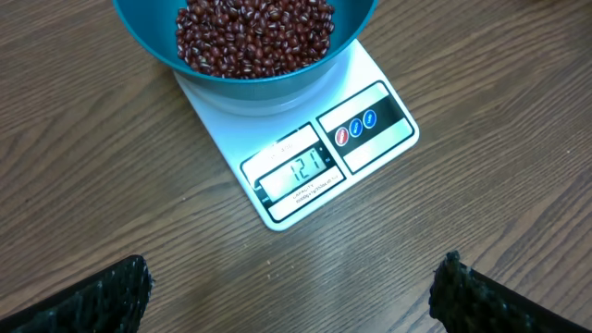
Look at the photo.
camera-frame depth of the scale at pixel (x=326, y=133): 24.5 cm
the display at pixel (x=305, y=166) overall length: 5.1 cm
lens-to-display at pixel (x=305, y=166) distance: 24.0 cm
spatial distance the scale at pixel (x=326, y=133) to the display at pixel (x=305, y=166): 3.2 cm
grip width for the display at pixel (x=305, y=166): 2.1 cm
